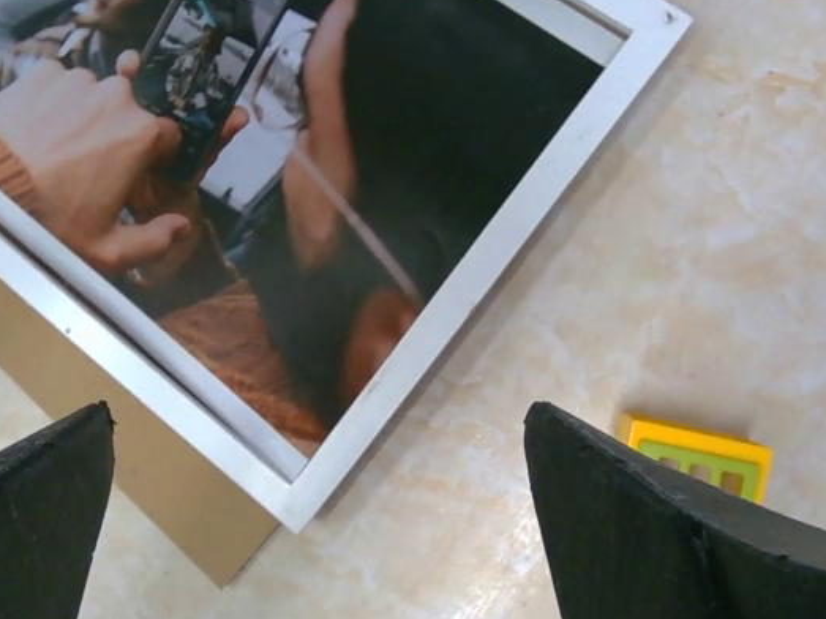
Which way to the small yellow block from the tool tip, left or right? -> right
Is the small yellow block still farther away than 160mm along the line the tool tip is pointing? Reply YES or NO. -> NO
